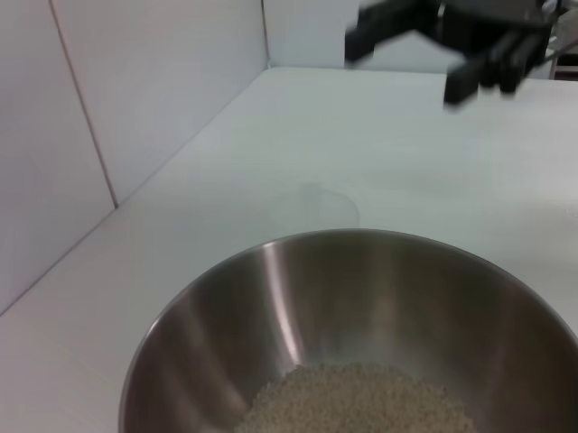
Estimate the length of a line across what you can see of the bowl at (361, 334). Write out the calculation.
True size ≈ 20.8 cm
Edges: (149, 331), (571, 331)
Size in pixels = 571 - 149 = 422 px
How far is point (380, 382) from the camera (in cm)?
35.3
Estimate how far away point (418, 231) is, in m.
0.484
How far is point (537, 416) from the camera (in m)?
0.286
